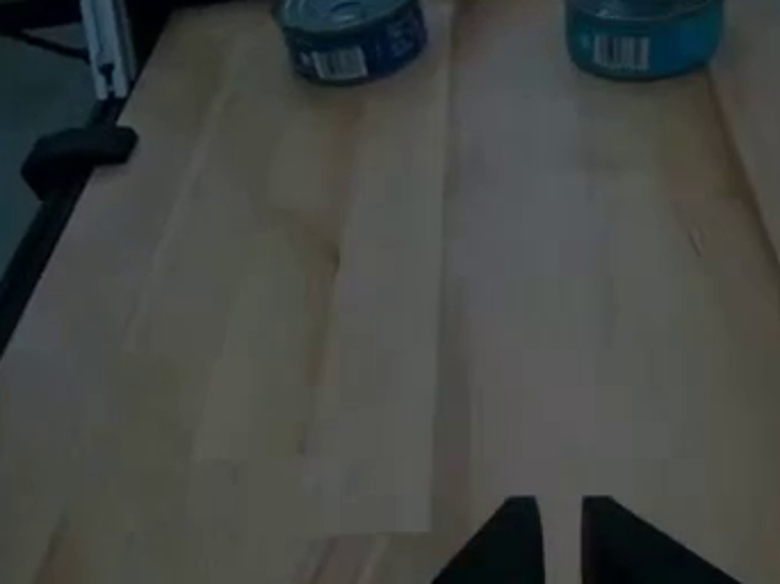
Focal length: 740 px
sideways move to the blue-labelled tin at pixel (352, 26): Left 8.7 centimetres.
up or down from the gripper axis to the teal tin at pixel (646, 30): Up.
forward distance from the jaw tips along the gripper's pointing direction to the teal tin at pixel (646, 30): 31.1 centimetres.
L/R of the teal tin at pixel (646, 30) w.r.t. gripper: Right.
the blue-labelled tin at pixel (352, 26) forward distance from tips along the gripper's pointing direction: 34.9 centimetres.
